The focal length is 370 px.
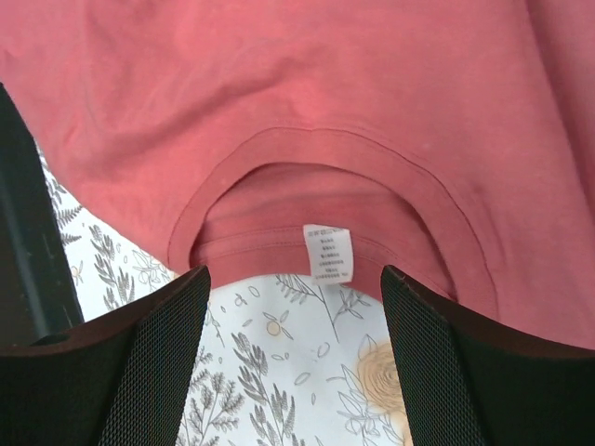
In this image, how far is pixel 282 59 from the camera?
0.676ft

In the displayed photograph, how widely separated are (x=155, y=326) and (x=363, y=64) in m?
0.16

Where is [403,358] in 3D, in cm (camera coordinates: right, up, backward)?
(3.4, -4.3, -11.8)

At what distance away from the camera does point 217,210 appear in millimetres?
232

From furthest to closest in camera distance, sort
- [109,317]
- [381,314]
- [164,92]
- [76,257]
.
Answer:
1. [76,257]
2. [164,92]
3. [381,314]
4. [109,317]

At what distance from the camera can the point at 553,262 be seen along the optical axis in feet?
0.55

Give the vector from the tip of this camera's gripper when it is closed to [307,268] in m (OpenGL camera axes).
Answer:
(0.007, -0.005, -0.064)

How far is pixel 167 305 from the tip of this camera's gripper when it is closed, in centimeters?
5.9

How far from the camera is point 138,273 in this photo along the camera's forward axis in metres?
0.27

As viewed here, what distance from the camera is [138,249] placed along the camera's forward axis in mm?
263

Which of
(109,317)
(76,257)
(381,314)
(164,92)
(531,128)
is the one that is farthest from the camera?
(76,257)

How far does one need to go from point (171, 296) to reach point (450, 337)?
0.249ft

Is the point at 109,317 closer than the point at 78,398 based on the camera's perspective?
No

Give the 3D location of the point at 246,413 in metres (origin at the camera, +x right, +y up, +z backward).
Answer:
(-0.034, -0.124, -0.241)

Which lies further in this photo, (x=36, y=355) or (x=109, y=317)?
(x=109, y=317)

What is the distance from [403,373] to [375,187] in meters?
0.10

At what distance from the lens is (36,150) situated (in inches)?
11.56

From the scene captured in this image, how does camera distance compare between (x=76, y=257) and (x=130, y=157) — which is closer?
(x=130, y=157)

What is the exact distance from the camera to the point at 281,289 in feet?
0.73

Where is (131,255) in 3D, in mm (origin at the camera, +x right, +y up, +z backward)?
(-121, -21, -266)

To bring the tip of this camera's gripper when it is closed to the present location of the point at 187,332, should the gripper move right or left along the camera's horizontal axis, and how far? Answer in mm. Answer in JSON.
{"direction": "left", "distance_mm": 35}

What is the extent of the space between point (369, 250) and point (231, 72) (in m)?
0.13

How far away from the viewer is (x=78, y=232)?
0.28 metres

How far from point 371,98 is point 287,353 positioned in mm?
156

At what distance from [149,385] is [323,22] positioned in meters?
0.19

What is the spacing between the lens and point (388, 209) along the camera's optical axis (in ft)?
0.63

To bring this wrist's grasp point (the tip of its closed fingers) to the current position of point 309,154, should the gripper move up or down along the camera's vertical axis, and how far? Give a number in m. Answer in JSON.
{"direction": "up", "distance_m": 0.060}
